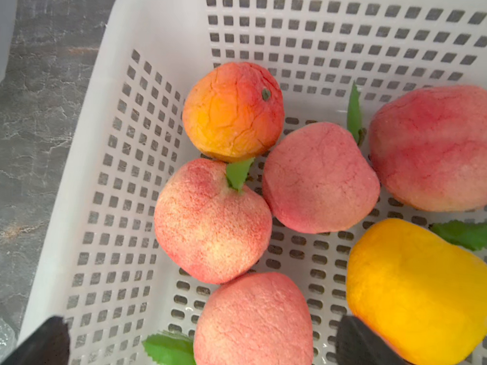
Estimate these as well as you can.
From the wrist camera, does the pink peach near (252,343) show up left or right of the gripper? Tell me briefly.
Easy: right.
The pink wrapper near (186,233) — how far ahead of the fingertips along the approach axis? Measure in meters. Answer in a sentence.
I'd need a view that shows the pink wrapper, and this one doesn't.
